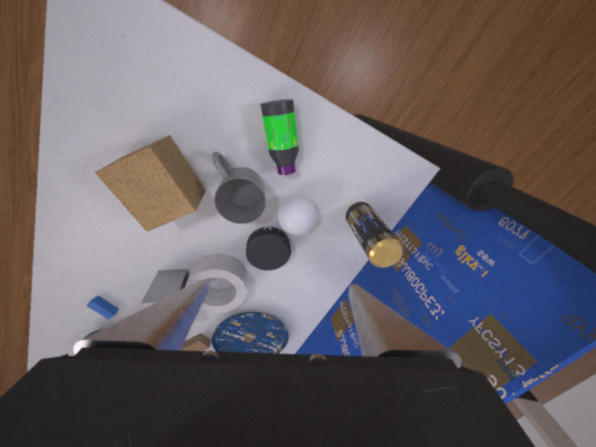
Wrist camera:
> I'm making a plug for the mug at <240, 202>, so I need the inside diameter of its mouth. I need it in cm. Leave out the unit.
7.5
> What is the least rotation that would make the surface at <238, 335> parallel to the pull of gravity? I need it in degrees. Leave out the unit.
90
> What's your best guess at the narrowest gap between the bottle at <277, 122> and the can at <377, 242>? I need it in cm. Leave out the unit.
13.1
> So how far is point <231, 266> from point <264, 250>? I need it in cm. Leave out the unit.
7.2
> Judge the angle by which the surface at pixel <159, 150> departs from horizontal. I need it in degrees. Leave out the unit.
90
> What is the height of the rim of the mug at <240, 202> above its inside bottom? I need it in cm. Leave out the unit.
5.6
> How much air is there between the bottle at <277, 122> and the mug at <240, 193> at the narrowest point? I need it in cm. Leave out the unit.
2.9
